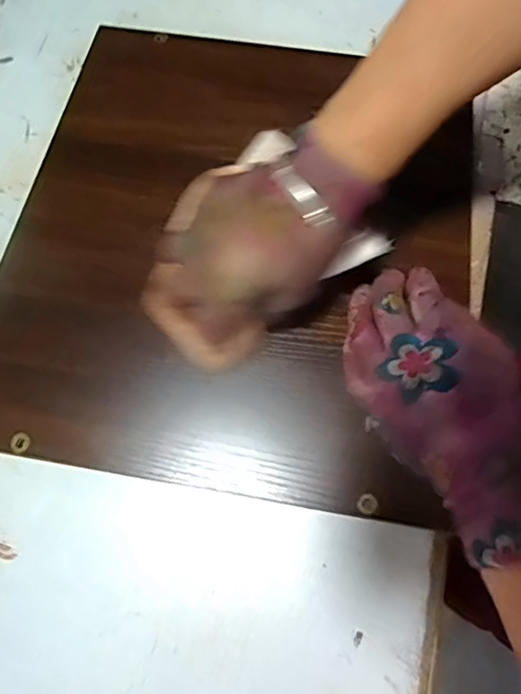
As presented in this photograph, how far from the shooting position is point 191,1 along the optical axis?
1.620ft

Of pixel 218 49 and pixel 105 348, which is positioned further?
pixel 218 49

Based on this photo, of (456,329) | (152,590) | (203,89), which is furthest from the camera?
(203,89)

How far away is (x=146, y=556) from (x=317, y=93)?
1.234 ft

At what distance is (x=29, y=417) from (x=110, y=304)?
9.0 cm

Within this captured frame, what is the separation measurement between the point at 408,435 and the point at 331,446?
0.051 meters

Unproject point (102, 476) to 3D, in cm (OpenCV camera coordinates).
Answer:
(-9.9, 7.9, 35.9)

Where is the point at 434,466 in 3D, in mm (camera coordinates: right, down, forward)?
(102, 67, 323)

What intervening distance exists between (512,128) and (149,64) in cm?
33.4

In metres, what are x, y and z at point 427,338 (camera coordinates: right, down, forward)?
(0.099, -0.006, 0.316)

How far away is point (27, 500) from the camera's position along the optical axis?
36.2 cm

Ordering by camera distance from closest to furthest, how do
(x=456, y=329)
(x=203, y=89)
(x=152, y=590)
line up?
1. (x=456, y=329)
2. (x=152, y=590)
3. (x=203, y=89)

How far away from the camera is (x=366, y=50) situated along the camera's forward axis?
1.553ft

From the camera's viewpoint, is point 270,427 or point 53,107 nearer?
point 270,427

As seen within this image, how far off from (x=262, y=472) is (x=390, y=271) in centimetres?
16.2

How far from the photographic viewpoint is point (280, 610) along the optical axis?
1.133ft

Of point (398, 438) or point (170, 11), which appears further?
point (170, 11)

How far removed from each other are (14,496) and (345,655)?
0.222m

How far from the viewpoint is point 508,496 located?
29.3 cm

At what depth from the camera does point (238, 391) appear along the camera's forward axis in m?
0.364

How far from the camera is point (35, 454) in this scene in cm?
36.3

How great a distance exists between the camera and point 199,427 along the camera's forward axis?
1.182ft

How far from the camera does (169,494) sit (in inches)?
13.89
